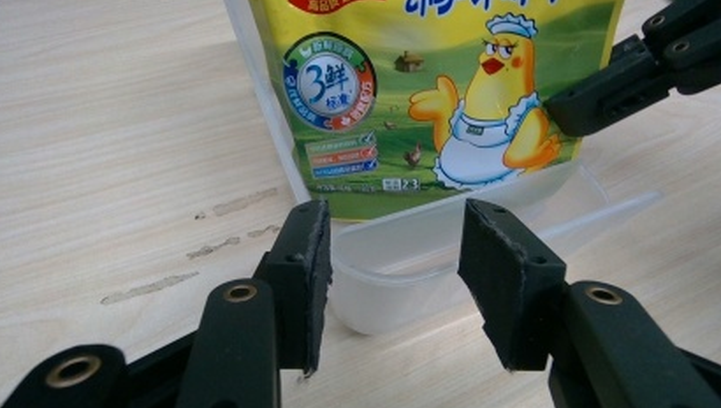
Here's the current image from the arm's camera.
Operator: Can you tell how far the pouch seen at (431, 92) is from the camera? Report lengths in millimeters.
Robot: Approximately 167 mm.
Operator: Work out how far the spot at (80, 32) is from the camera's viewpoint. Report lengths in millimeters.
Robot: Its depth is about 327 mm.
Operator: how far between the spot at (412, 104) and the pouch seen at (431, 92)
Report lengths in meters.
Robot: Close to 0.010 m.
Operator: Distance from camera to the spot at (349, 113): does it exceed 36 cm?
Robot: no
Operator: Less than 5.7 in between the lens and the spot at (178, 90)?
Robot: no
